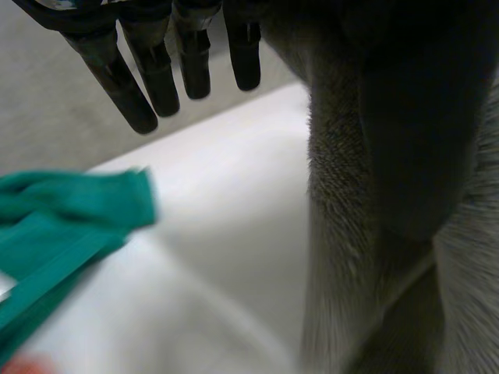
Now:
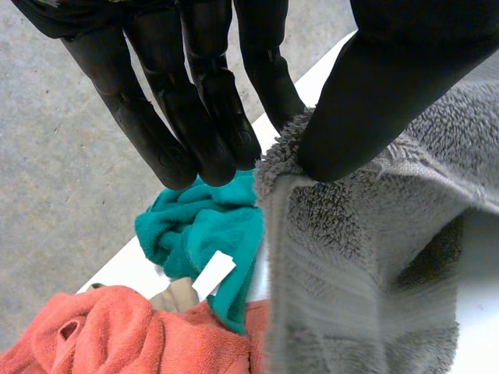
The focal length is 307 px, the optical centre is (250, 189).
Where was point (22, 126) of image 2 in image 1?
out of view
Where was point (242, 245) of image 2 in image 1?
[39, 272]
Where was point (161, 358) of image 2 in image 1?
out of view
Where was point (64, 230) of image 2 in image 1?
out of view
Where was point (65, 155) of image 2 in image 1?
out of view
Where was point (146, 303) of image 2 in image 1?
out of view
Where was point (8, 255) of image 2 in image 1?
out of view
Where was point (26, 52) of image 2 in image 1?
out of view
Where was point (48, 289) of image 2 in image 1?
out of view
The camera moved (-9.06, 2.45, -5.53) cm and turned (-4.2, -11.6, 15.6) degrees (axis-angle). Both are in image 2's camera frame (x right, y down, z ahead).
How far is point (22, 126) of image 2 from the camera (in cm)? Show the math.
In image 1: out of view, so can't triangulate
Depth by eye ≈ 53.9 cm
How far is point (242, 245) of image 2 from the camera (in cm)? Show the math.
In image 1: (39, 272)
Lens distortion: small
Corrected for the turn = (39, 272) rotated by (4.2, 11.6, -15.6) degrees = (145, 281)
Disparity in x = 145 - 242 = -97 px
Pixels from centre = 145 - 250 = -105 px
Depth = (focal length · move right - pixels from centre · move ahead) / disparity = (307 · (-9.06) - (-105) · (-5.53)) / (-97) = (-2781.42 - 580.65) / (-97) = -3362.07 / (-97) = 34.7 cm
